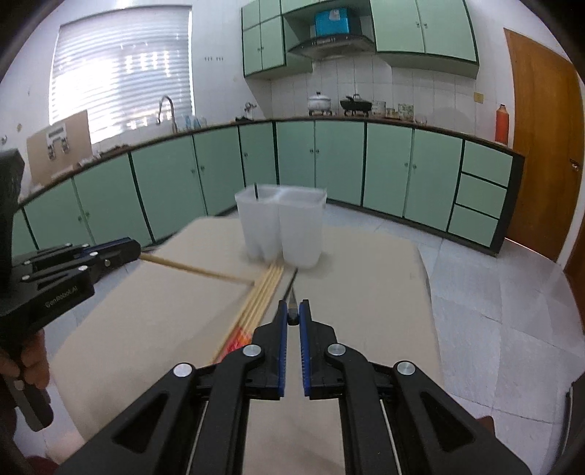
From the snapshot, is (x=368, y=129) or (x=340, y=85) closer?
(x=368, y=129)

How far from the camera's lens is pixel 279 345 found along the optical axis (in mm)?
83

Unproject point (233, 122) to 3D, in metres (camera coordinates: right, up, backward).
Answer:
(-0.514, 1.084, -1.663)

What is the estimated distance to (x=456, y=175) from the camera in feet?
3.784

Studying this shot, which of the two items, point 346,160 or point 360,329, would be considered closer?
point 360,329

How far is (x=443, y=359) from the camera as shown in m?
0.666

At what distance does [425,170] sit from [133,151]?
1.987 metres

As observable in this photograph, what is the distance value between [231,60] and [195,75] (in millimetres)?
510

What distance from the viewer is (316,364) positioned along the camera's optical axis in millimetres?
74

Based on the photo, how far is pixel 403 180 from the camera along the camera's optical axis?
1.446 metres

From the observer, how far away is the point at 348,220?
5.609 ft

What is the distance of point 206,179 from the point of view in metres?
1.602

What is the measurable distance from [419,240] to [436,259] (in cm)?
24.1

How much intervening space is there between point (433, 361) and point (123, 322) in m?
0.469

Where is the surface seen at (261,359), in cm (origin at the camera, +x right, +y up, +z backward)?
(-1.2, -4.0, -7.4)

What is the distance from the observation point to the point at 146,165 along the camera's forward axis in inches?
47.58

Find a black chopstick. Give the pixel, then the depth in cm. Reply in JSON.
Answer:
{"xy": [293, 314], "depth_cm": 11.1}

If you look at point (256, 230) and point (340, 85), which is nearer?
point (256, 230)

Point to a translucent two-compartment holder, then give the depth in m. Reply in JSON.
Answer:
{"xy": [282, 230], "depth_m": 0.377}
